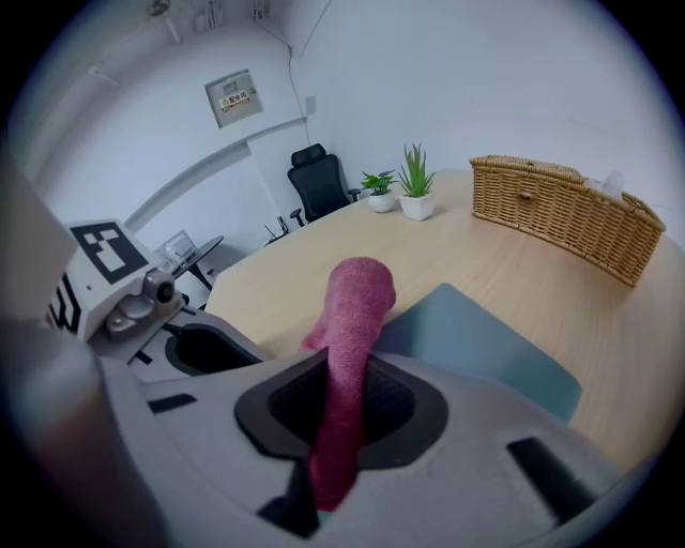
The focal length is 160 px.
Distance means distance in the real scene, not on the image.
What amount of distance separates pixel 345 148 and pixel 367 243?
4.880 feet

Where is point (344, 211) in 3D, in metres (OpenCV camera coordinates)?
(0.005, -0.171, 0.461)

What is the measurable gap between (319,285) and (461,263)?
0.619ft

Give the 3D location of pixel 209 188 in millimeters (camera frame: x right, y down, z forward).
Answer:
(-1443, -868, 1337)

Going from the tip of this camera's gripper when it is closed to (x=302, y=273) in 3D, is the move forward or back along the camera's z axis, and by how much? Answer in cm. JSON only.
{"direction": "forward", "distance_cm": 15.7}

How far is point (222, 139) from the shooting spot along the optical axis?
3.692ft

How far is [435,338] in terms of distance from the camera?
0.356ft

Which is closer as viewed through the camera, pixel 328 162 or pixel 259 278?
pixel 259 278

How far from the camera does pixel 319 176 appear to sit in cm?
151.3

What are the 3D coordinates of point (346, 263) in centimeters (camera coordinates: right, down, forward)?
(0.3, -0.4, 11.3)

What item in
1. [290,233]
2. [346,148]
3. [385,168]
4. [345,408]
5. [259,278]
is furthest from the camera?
[346,148]

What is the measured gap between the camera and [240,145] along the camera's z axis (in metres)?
1.284

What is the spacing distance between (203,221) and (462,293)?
2.196 m

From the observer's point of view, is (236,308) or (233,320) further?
(236,308)

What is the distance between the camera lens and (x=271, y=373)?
0.212 ft

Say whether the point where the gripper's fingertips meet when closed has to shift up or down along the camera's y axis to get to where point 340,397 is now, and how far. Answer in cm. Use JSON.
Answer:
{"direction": "down", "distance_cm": 2.3}

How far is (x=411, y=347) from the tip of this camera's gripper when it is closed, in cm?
6.0

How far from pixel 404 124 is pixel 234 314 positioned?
114.9 cm

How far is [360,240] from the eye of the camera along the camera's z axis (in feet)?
0.954

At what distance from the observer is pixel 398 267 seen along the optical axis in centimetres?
20.3

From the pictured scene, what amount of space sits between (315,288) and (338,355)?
0.472ft

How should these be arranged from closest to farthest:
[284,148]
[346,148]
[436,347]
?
[436,347]
[346,148]
[284,148]

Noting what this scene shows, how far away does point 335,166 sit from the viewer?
1.501 meters

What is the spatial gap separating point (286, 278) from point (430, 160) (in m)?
0.953

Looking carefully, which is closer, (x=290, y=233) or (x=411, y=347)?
(x=411, y=347)

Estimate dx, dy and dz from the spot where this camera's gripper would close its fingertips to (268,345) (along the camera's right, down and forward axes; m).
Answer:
(-0.079, 0.035, 0.059)

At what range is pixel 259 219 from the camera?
5.637 feet
